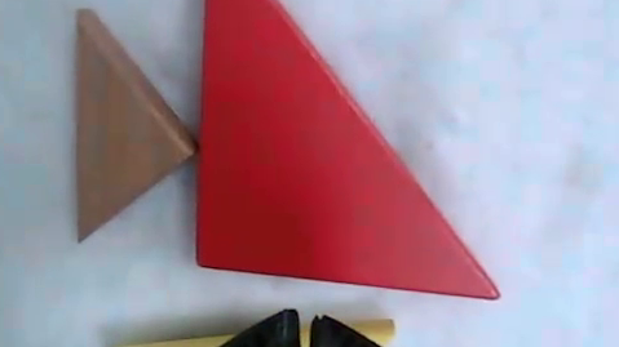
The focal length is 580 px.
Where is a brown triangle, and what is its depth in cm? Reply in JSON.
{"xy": [131, 139], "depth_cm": 11.5}
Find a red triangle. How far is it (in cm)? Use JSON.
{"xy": [309, 198], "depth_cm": 11.9}
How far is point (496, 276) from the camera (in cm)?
12.9
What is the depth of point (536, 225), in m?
0.125
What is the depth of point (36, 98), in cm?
12.1
